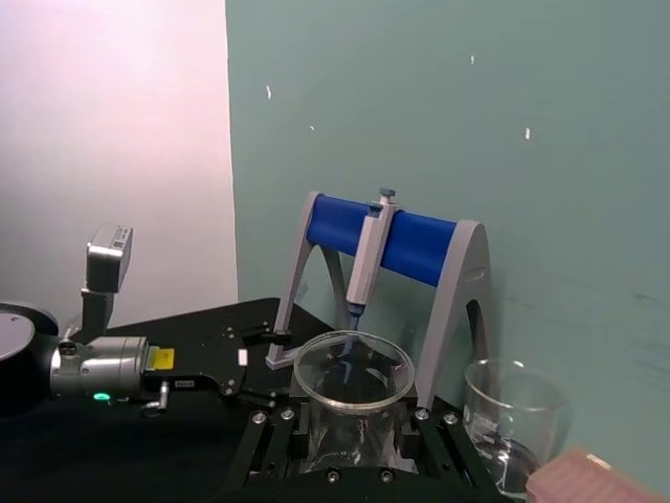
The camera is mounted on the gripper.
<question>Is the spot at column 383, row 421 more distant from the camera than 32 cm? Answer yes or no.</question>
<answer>no</answer>
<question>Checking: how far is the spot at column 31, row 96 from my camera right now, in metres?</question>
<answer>roughly 0.843 m</answer>
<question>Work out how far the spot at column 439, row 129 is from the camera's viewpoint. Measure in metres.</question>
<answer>roughly 0.525 m</answer>
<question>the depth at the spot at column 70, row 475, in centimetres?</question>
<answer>roughly 42.5 cm</answer>
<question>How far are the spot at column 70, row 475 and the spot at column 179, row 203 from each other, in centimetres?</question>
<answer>roughly 72.0 cm</answer>
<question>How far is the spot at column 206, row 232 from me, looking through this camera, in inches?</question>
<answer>roughly 43.1 in</answer>
